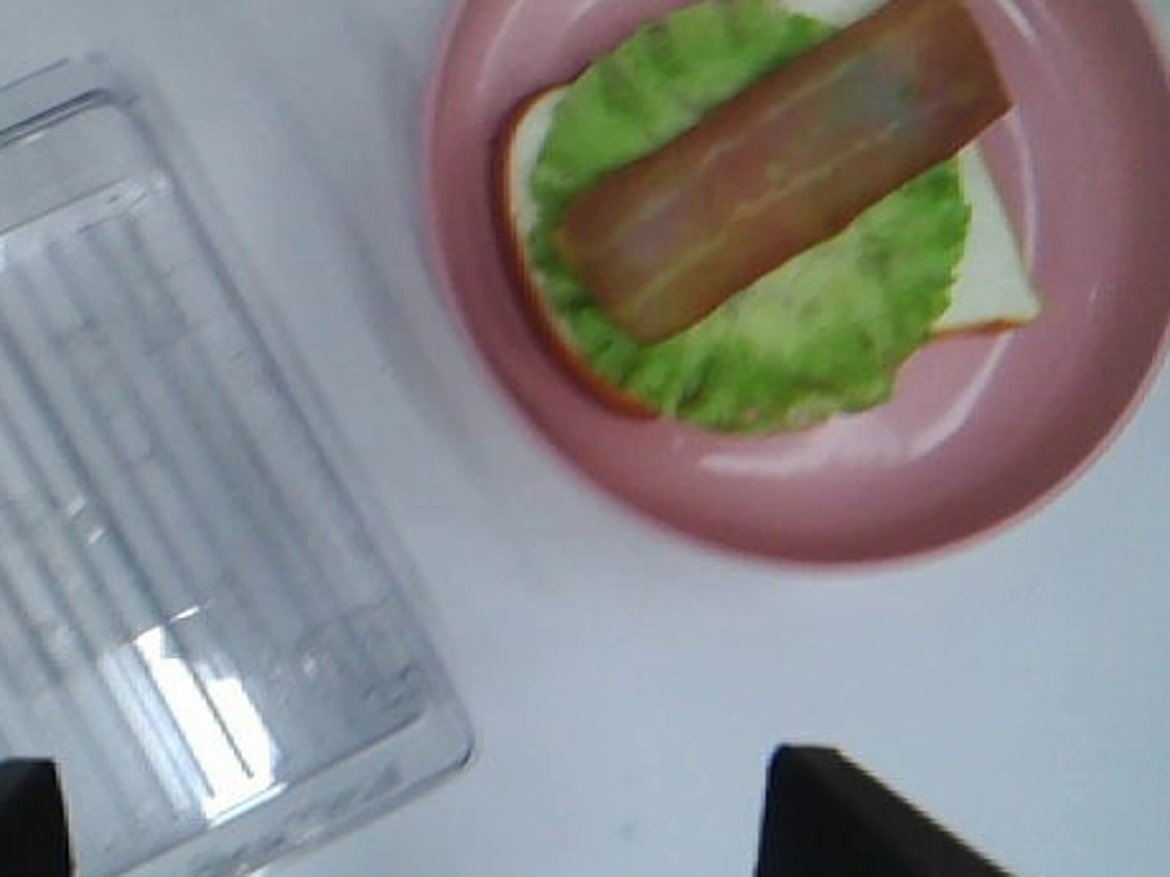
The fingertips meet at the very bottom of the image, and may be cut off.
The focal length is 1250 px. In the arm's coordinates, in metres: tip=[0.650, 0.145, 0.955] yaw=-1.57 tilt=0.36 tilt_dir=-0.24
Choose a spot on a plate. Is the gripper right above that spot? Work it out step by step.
Plate: pixel (993, 420)
Going straight down, the gripper lands at: (319, 616)
Error right in the image ≈ 0.188 m
Error up in the image ≈ 0.058 m
Image right, in the arm's axes = (cos(yaw), sin(yaw)) = (cos(-1.57), sin(-1.57)) = (0.001, -1.000)
Image up, in the arm's axes = (-sin(yaw), cos(yaw)) = (1.000, 0.001)
Move = error right * image right + error up * image up = 0.188 * (0.001, -1.000) + 0.058 * (1.000, 0.001) = (0.058, -0.188) m
Goal = tip + move = (0.650, 0.145) + (0.058, -0.188) = (0.708, -0.043) m
Length of the move = sqrt(0.058^2 + (-0.188)^2) = 0.197 m
Lined up (within 0.02 m)? 0.197 >= 0.02, so no
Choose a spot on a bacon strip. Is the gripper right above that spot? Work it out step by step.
Bacon strip: pixel (825, 135)
Going straight down, the gripper lands at: (319, 616)
Error right in the image ≈ 0.126 m
Error up in the image ≈ 0.128 m
Image right, in the arm's axes = (cos(yaw), sin(yaw)) = (cos(-1.57), sin(-1.57)) = (0.001, -1.000)
Image up, in the arm's axes = (-sin(yaw), cos(yaw)) = (1.000, 0.001)
Move = error right * image right + error up * image up = 0.126 * (0.001, -1.000) + 0.128 * (1.000, 0.001) = (0.128, -0.126) m
Goal = tip + move = (0.650, 0.145) + (0.128, -0.126) = (0.778, 0.019) m
Length of the move = sqrt(0.128^2 + (-0.126)^2) = 0.180 m
Lined up (within 0.02 m)? 0.180 >= 0.02, so no
